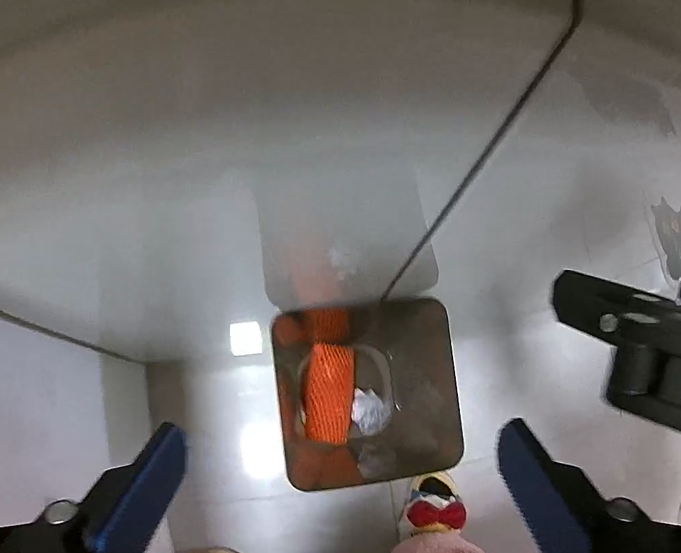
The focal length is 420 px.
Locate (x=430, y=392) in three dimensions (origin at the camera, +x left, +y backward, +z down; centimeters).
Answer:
(-9.7, -43.3, 12.4)

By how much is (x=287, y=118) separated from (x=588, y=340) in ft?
3.01

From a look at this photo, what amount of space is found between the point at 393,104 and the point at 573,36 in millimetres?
74

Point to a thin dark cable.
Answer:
[489,148]

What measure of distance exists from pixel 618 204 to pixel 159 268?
340 mm

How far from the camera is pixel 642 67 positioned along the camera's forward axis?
122mm

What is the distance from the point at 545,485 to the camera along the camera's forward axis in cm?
7.8

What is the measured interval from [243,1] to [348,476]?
1.362 feet

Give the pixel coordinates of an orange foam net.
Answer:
(329, 401)

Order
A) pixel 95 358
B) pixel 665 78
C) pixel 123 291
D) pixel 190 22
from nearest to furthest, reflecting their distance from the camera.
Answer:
pixel 190 22 < pixel 665 78 < pixel 123 291 < pixel 95 358

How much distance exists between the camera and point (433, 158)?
191 mm

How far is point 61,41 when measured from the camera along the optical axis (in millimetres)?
87

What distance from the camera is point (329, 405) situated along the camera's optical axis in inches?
16.54

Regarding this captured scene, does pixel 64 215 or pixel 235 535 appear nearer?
pixel 64 215

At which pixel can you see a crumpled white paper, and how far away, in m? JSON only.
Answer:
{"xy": [370, 409], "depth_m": 0.426}

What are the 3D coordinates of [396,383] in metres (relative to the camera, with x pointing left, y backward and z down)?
(-0.060, -0.436, 0.114)

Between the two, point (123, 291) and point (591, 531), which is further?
point (123, 291)

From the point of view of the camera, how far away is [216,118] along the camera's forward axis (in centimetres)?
14.2

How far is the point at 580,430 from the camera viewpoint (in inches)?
30.29

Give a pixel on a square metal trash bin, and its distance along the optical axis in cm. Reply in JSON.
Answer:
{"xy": [429, 391], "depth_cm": 43.3}

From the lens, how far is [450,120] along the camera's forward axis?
161mm
